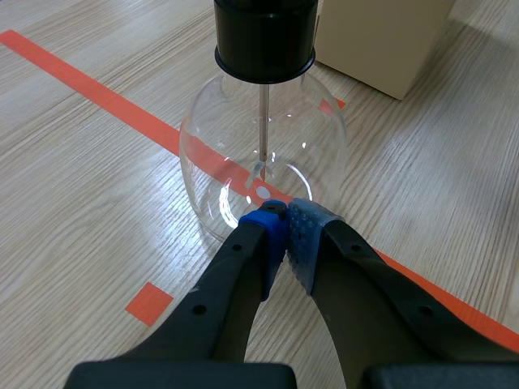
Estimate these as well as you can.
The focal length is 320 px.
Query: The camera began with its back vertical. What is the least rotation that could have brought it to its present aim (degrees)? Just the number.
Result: 57
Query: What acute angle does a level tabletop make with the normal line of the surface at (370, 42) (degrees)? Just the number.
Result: 2
